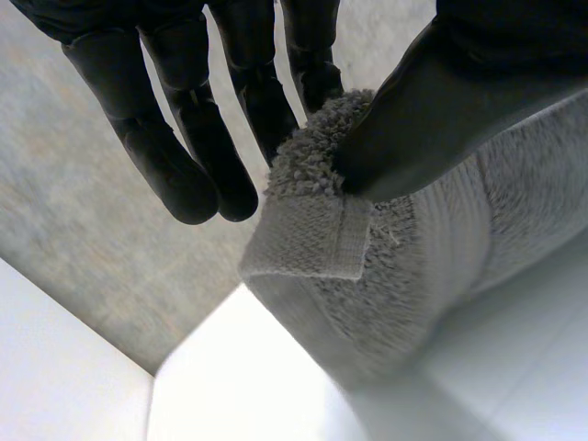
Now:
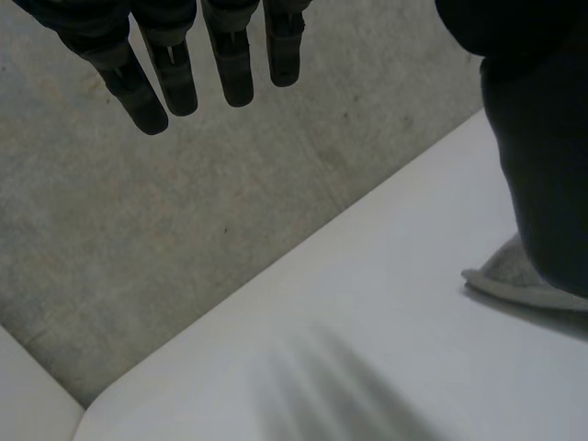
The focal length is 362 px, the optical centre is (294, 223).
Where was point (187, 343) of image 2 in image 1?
[233, 307]
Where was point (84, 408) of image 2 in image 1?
[152, 375]
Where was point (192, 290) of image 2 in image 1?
[227, 263]
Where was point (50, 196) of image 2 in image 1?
[92, 196]
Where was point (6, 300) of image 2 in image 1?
[71, 292]
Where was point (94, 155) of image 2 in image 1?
[123, 154]
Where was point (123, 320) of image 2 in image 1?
[172, 296]
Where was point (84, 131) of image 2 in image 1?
[111, 134]
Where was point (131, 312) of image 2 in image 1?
[178, 289]
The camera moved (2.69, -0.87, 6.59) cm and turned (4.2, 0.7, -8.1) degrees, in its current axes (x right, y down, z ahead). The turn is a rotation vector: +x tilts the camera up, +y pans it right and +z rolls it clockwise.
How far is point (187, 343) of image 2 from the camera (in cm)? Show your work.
In image 1: (233, 307)
Lens distortion: small
Corrected for the turn = (233, 307) rotated by (-4.2, -0.7, 8.1) degrees = (214, 326)
Disparity in x = 214 - 187 = 27 px
Pixels from centre = 214 - 294 = -80 px
Depth = (focal length × move right - pixels from centre × move ahead) / disparity = (362 × 2.69 - (-80) × 6.59) / 27 = (973.78 - (-527.2)) / 27 = 1500.98 / 27 = 55.6 cm
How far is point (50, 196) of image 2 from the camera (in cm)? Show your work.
In image 1: (92, 196)
Lens distortion: small
Corrected for the turn = (92, 196) rotated by (-4.2, -0.7, 8.1) degrees = (91, 194)
Disparity in x = 91 - 50 = 41 px
Pixels from centre = 91 - 294 = -203 px
Depth = (focal length × move right - pixels from centre × move ahead) / disparity = (362 × 2.69 - (-203) × 6.59) / 41 = (973.78 - (-1337.77)) / 41 = 2311.55 / 41 = 56.4 cm
